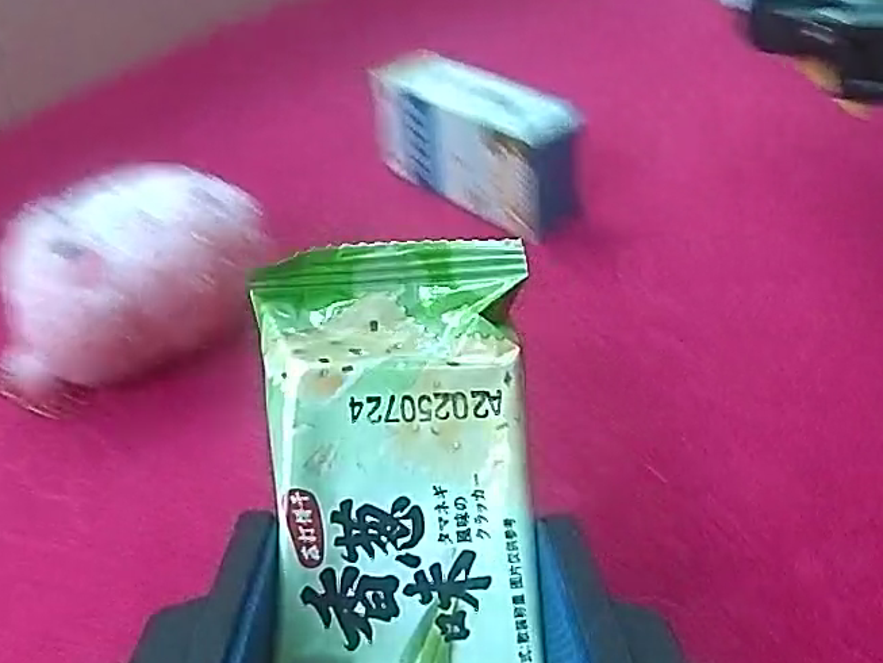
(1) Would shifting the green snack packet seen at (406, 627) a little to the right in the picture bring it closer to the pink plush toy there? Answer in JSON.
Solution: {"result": "no"}
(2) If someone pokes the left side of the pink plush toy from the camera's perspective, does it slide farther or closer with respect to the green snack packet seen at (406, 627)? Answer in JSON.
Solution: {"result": "closer"}
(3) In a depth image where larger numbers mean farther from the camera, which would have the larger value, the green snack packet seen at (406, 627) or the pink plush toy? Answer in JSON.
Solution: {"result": "the pink plush toy"}
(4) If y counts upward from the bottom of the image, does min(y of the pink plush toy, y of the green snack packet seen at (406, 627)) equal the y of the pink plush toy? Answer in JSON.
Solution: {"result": "no"}
